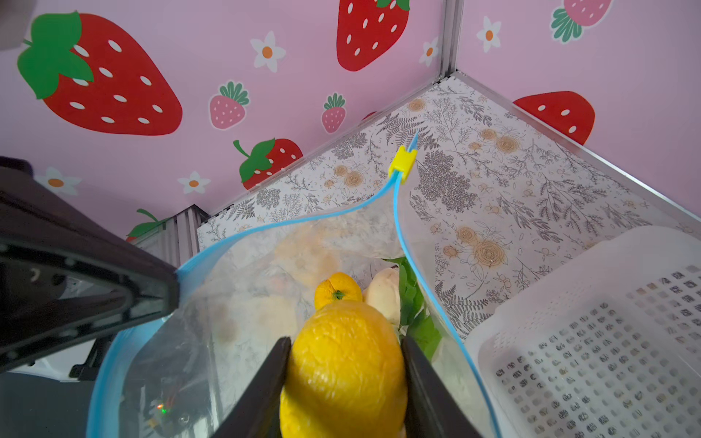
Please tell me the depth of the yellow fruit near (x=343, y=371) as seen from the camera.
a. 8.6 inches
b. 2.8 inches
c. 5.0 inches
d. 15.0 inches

b.

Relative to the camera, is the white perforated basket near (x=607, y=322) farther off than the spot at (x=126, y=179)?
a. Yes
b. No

b.

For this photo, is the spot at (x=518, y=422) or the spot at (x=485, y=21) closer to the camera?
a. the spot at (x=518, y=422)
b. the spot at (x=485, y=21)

a.

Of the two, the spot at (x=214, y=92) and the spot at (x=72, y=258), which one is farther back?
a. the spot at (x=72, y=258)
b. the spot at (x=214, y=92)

b.

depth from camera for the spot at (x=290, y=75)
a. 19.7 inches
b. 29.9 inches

a.

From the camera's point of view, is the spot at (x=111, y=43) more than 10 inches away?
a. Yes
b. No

a.

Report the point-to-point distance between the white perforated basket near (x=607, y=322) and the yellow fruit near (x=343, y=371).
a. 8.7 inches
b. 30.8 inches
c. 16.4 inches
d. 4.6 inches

c.

